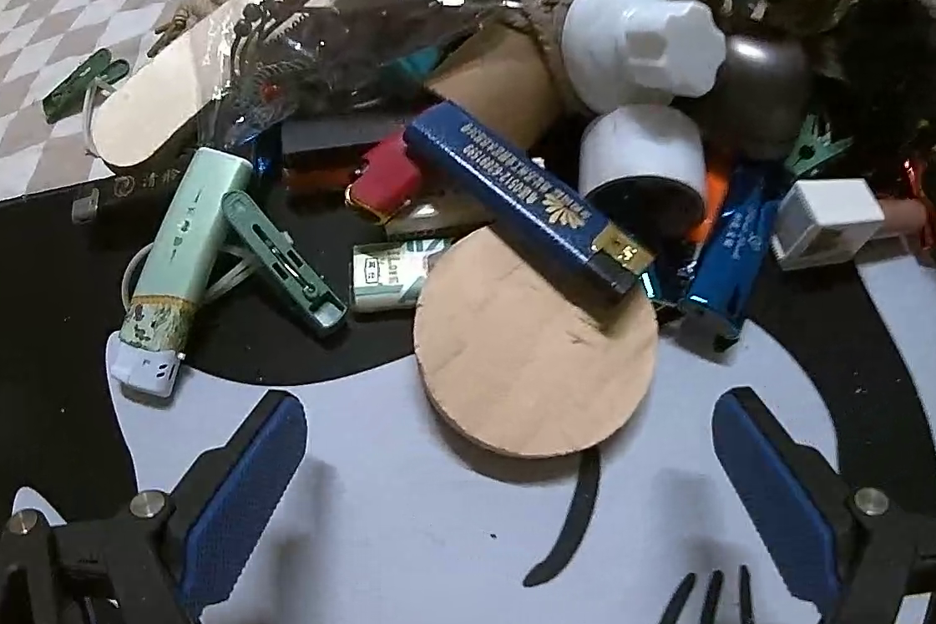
If the arm must stay on the far side of the round cardboard disc from the green clip, which side of the round cardboard disc should it be on, left or right?
right
Suppose a hand passes sideways just in front of the lens, blocking the green clip later than the white cap at (642, 46). From which side, right or left, did it enter?
right
In photo terms, if a rope tied to the mint green lighter at (179, 255) is pulled leftwards, does the mint green lighter at (179, 255) move toward the centre or away from the centre?
away from the centre
Does nudging the mint green lighter at (179, 255) on its right side, as the camera sees it, move it farther or closer, relative to the blue lighter at (525, 196)?
farther
